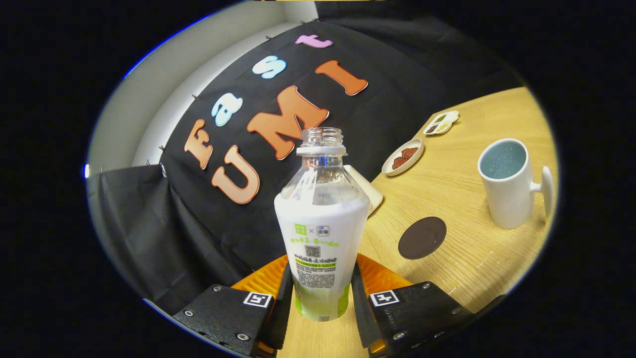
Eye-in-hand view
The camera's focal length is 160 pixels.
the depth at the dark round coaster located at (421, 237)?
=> It's about 227 millimeters away.
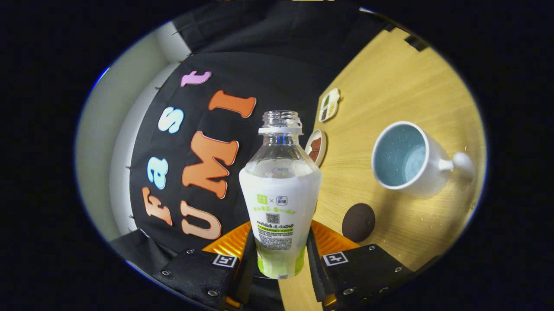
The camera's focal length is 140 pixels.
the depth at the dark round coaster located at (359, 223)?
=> It's about 235 millimeters away.
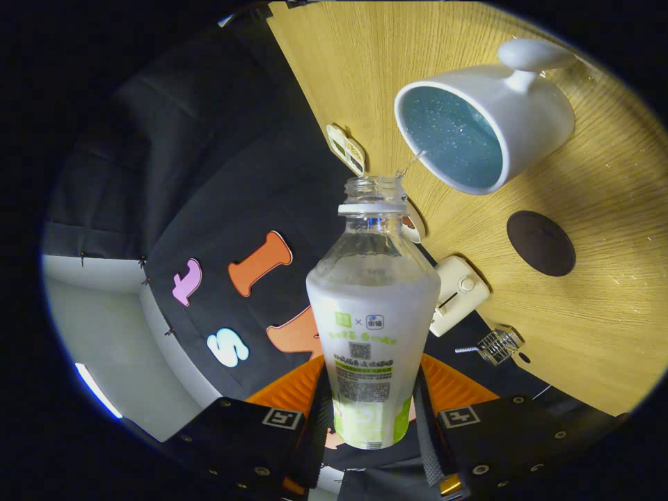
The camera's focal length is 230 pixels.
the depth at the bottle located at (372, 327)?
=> It's about 80 millimeters away.
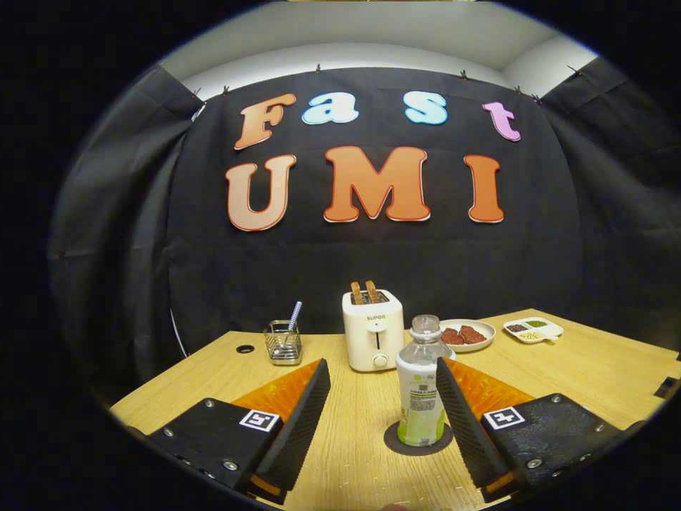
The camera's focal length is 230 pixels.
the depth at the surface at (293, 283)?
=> It's about 716 millimeters away.
